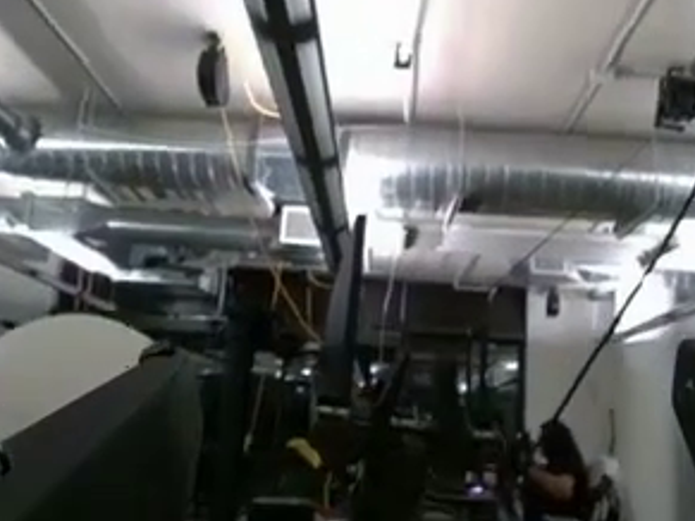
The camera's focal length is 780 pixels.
- The surface at (211, 5) is how far from the surface at (302, 517)?
- Straight line: 2.82 m.
- How far away from the viewer does the surface at (302, 517) sit?
- Approximately 1.30 m.
- Find the distance between the surface at (211, 5) and the camera.
- I'd estimate 3.55 m.
- how far away is the surface at (646, 225) from the camera in this shot
- Roughly 4.98 m.
- distance the surface at (173, 505) and the surface at (591, 201)
- It's about 4.91 m.
- distance from the surface at (641, 359) to the surface at (646, 225)?
- About 0.98 m.
